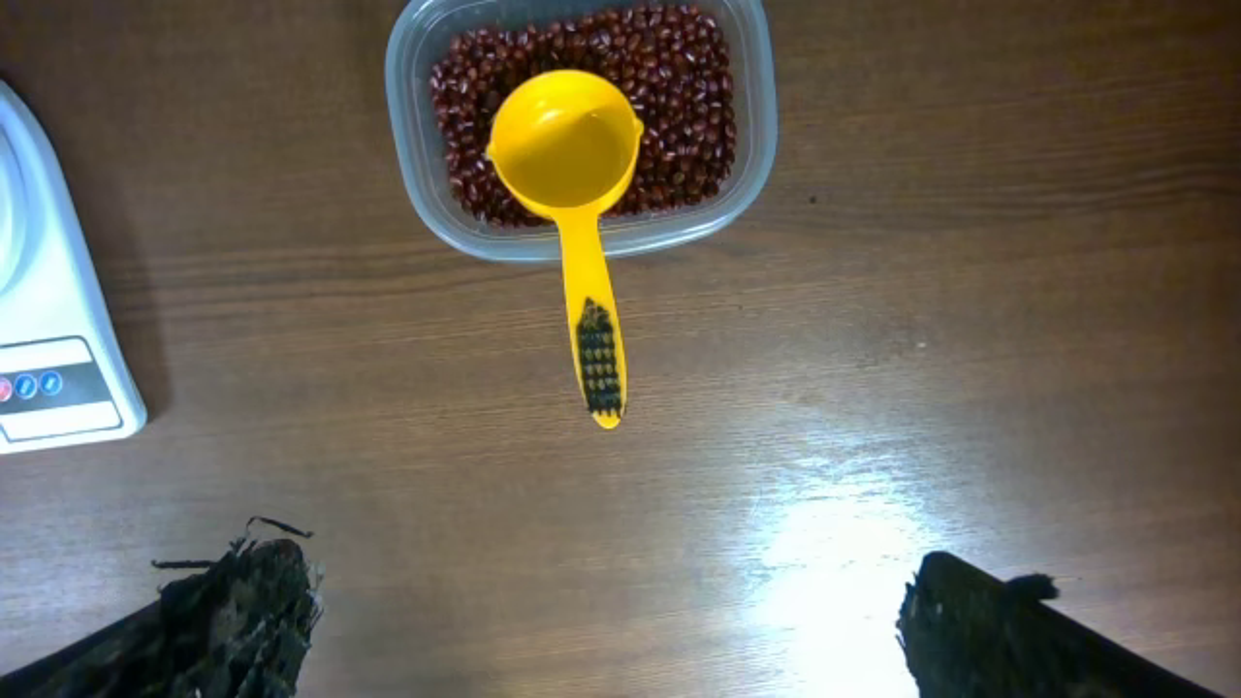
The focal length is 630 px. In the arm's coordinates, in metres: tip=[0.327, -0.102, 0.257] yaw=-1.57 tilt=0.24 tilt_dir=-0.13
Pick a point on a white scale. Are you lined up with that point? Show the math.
White scale: at (70, 404)
Spot straight below the gripper: (604, 355)
Offset right in the picture ≈ -0.295 m
Offset up in the picture ≈ -0.045 m
Picture right, in the arm's axes = (cos(yaw), sin(yaw)) = (cos(-1.57), sin(-1.57)) = (0.001, -1.000)
Picture up, in the arm's axes = (-sin(yaw), cos(yaw)) = (1.000, 0.001)
Move = offset right * picture right + offset up * picture up = -0.295 * (0.001, -1.000) + (-0.045) * (1.000, 0.001) = (-0.045, 0.295) m
Target = tip + move = (0.327, -0.102) + (-0.045, 0.295) = (0.282, 0.193) m
Length of the move = sqrt((-0.045)^2 + 0.295^2) = 0.298 m
Lined up (within 0.02 m)? 0.298 >= 0.02, so no
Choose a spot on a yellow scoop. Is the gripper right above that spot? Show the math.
Yellow scoop: at (567, 128)
Spot straight below the gripper: (604, 355)
Offset right in the picture ≈ -0.017 m
Offset up in the picture ≈ 0.095 m
Picture right, in the arm's axes = (cos(yaw), sin(yaw)) = (cos(-1.57), sin(-1.57)) = (0.001, -1.000)
Picture up, in the arm's axes = (-sin(yaw), cos(yaw)) = (1.000, 0.001)
Move = offset right * picture right + offset up * picture up = -0.017 * (0.001, -1.000) + 0.095 * (1.000, 0.001) = (0.095, 0.017) m
Target = tip + move = (0.327, -0.102) + (0.095, 0.017) = (0.422, -0.085) m
Length of the move = sqrt(0.095^2 + 0.017^2) = 0.097 m
Lined up (within 0.02 m)? 0.097 >= 0.02, so no
